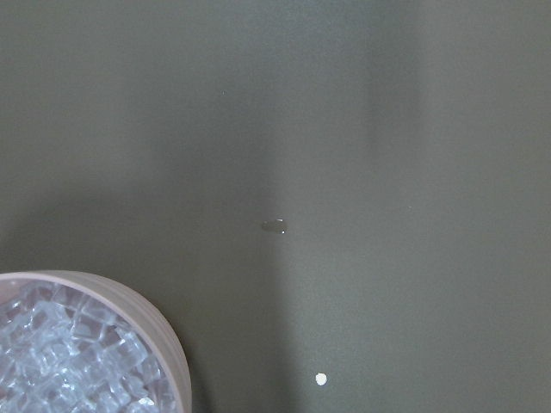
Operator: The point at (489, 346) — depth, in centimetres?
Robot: 32.1 centimetres.
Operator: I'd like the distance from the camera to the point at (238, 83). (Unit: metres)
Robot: 0.323 metres.
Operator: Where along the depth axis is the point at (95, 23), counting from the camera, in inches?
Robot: 13.0 inches.
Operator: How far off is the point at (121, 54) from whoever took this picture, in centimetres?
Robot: 32.9 centimetres.
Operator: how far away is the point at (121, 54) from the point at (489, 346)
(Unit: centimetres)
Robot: 38.4 centimetres.
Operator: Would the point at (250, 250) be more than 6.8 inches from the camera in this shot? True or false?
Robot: True.
